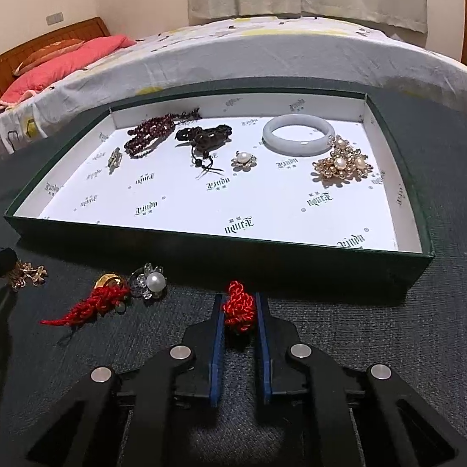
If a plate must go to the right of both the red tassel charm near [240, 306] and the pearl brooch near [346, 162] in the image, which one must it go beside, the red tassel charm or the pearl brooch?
the pearl brooch
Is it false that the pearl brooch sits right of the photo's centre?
no
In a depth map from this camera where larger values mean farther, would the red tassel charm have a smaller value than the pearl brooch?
yes
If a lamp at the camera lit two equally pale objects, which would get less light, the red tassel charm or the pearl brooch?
the pearl brooch
